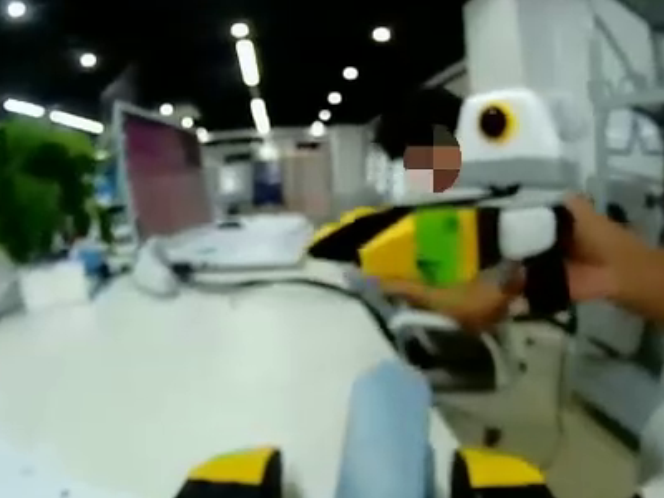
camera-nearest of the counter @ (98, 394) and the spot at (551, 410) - the counter @ (98, 394)
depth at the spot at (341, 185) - 6410 millimetres
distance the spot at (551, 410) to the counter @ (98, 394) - 1706 millimetres
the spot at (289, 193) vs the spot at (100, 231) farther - the spot at (289, 193)
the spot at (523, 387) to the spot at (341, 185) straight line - 5312 millimetres
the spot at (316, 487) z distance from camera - 111 millimetres
